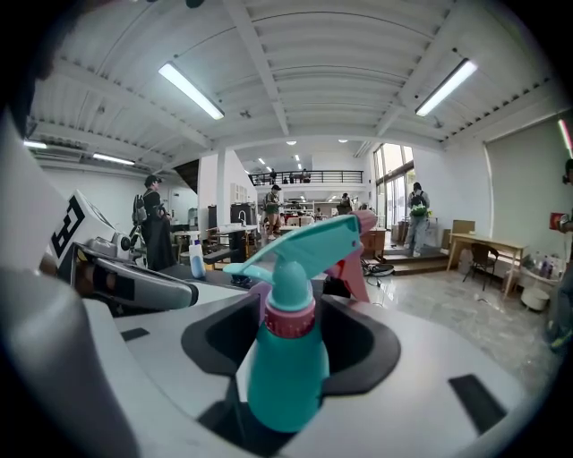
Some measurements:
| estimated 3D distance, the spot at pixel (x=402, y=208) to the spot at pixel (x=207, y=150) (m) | 5.56 |
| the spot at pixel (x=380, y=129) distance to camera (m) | 1.92 |
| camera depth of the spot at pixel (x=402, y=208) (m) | 3.36 |
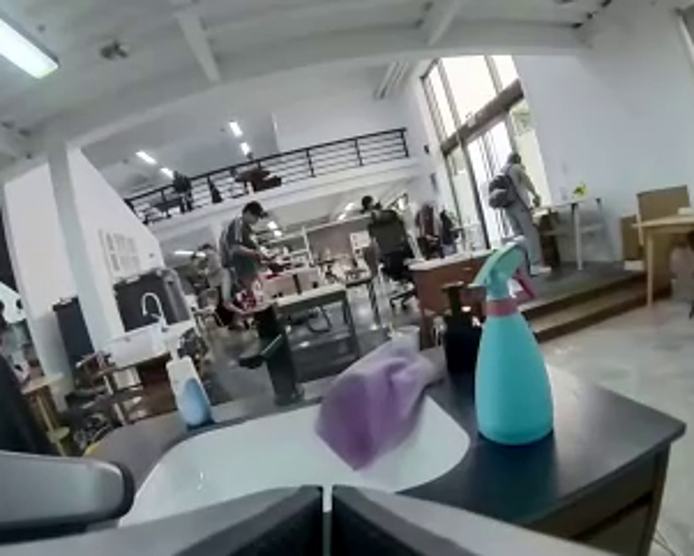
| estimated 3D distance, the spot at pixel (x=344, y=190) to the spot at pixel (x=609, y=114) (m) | 3.05 |
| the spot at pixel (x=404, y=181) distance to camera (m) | 4.58 |
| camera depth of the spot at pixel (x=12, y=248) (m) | 2.52 |
